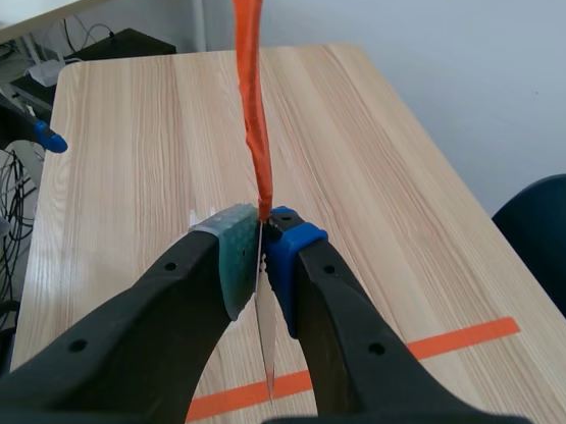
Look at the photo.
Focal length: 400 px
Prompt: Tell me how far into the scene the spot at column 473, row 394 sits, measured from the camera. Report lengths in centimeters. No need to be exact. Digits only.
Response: 40

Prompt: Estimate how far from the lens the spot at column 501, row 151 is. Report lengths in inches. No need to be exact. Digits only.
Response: 39

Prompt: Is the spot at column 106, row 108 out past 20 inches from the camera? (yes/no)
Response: yes

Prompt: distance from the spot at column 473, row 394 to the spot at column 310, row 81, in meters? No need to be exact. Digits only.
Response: 0.59

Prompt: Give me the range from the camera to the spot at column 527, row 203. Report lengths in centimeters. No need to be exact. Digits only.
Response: 56

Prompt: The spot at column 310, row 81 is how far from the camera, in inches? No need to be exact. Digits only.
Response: 30

